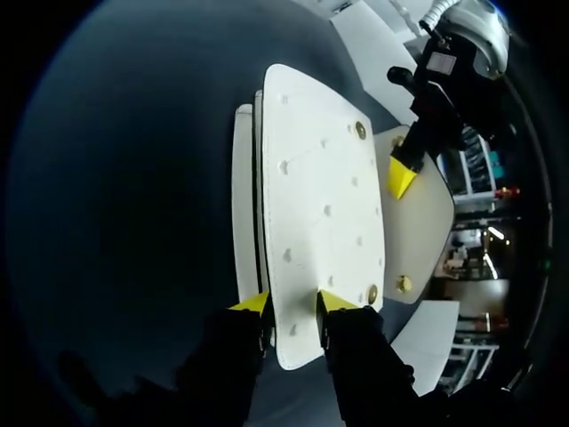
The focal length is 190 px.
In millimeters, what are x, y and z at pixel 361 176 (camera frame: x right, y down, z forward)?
(57, -38, 149)

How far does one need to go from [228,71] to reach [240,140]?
0.289ft

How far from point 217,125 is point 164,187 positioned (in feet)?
0.216

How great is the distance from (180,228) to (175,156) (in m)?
0.052

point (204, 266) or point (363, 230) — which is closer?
point (204, 266)

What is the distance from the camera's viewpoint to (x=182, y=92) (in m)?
0.110

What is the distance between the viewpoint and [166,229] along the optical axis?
10.5 centimetres

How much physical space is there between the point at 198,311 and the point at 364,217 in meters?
0.148

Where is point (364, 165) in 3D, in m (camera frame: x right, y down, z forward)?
(0.063, -0.050, 0.154)

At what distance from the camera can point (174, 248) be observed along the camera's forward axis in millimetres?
108

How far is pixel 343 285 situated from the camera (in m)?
0.131

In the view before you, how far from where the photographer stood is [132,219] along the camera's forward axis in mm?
90

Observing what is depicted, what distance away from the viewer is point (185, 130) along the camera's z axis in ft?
0.376

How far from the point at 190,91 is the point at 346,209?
0.165m

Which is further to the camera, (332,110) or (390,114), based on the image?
(390,114)

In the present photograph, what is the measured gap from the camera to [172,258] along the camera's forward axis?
106mm

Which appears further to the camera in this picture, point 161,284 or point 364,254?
point 364,254

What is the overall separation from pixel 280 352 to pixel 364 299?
0.088m

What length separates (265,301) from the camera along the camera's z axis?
3.73 inches

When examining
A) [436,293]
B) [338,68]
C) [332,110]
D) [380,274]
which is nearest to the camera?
[332,110]

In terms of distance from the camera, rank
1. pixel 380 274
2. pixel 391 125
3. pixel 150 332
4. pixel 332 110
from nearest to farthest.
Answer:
pixel 150 332
pixel 332 110
pixel 380 274
pixel 391 125

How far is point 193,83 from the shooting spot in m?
0.115

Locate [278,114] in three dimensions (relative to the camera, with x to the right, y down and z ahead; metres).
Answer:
(-0.009, -0.065, 0.101)
